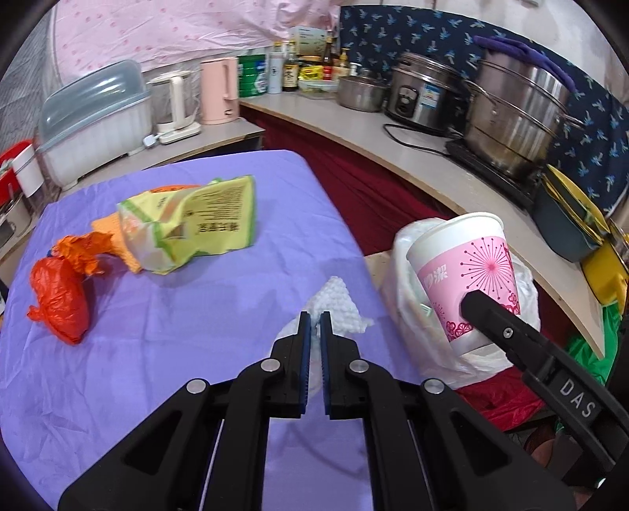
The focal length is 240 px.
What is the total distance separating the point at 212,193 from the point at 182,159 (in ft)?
1.457

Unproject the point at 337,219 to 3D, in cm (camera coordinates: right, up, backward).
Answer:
(3.4, 5.7, -37.3)

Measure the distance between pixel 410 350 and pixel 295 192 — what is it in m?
0.308

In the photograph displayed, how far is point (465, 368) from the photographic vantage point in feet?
0.679

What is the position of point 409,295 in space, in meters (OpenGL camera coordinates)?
(0.105, -0.045, -0.252)

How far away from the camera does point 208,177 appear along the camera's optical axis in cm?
41.3

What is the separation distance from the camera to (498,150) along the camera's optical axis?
423 mm

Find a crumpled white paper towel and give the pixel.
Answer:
[337, 307]

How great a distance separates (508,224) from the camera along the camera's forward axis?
1.223 ft

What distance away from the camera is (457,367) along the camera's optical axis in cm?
21.1

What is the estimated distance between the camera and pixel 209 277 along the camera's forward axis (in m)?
0.271

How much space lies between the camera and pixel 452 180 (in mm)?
449

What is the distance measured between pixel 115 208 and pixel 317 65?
97.2cm

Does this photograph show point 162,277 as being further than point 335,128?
No

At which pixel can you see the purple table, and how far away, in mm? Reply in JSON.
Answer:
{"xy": [117, 353], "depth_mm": 181}

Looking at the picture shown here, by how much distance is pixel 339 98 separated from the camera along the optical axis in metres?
0.741

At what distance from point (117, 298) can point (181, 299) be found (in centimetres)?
9.6

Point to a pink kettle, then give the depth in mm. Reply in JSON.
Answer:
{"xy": [218, 90], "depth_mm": 618}

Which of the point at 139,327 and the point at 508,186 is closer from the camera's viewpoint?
the point at 139,327
